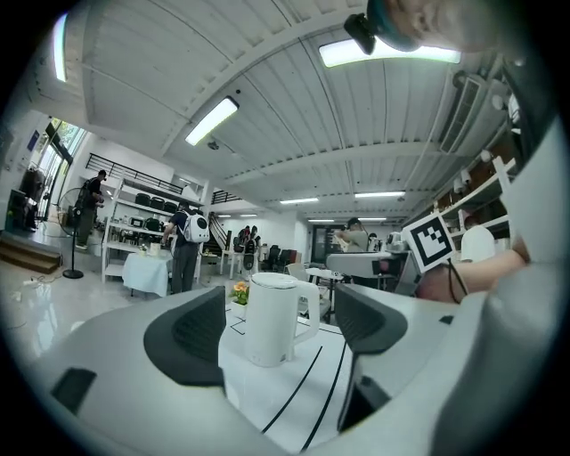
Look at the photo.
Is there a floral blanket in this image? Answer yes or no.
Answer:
No.
